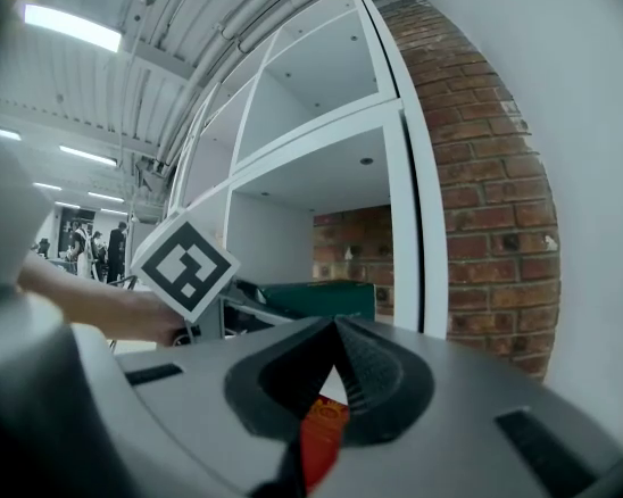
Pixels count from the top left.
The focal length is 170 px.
* **the point at column 380, row 214 or the point at column 362, row 196 in front:** the point at column 362, row 196
* **the point at column 367, row 199 distance to camera:** 305 millimetres
* **farthest of the point at column 392, row 129 and the point at column 462, row 340:** the point at column 462, row 340
* **camera-to-point at column 257, row 159 distance:** 235 millimetres
* **sensor-to-point at column 204, row 140 distance:** 563 millimetres
* **Euclidean distance the point at column 257, row 159 to the point at column 380, row 214:** 326 millimetres
* **line length the point at column 462, row 340 to the point at column 362, row 196:** 399 millimetres
